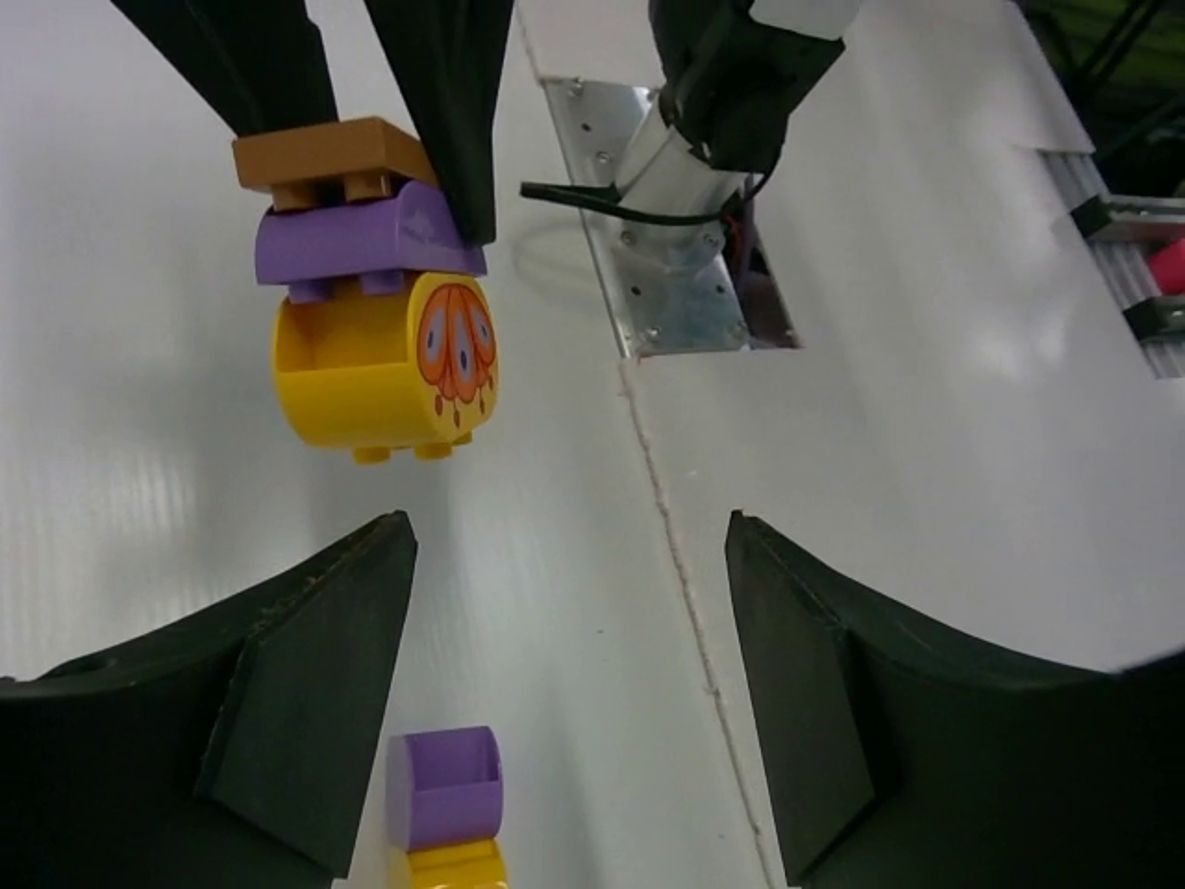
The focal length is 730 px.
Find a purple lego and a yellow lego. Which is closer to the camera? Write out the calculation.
Purple lego: pixel (441, 773), depth: about 25.0 cm
Yellow lego: pixel (380, 375), depth: about 14.7 cm
Comparison: 14.7 < 25.0
Answer: yellow lego
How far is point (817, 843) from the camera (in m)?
0.09
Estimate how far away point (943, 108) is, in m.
0.65
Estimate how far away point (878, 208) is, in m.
0.55
